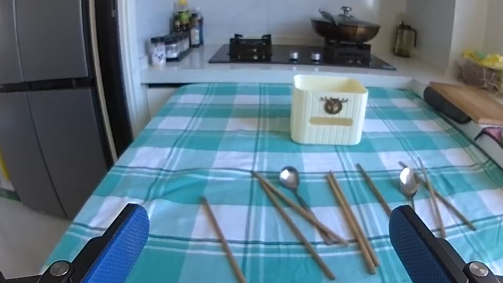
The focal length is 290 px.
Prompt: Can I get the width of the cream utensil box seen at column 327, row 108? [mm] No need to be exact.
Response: about 159 mm

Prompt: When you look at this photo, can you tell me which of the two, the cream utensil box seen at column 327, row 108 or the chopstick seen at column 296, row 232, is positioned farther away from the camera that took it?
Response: the cream utensil box

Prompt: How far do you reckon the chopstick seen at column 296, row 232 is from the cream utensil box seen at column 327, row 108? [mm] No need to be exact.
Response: about 283 mm

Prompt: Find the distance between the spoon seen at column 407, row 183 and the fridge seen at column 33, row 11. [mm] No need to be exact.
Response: about 1352 mm

